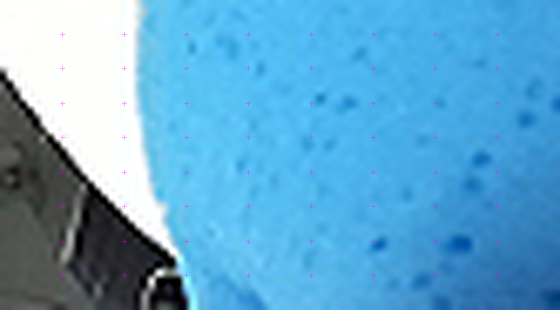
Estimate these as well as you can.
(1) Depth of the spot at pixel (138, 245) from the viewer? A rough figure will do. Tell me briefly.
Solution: The depth is 1.09m.
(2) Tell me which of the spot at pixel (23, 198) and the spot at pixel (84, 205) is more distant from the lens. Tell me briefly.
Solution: The spot at pixel (84, 205) is farther.
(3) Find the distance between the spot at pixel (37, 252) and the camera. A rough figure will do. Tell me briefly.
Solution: Somewhere near 0.97m.
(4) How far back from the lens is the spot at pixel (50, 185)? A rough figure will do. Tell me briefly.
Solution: Around 1.11m.
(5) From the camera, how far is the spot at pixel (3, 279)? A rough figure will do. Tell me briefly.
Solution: Roughly 0.91m.
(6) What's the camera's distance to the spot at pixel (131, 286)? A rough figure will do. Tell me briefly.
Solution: It's about 1.14m away.
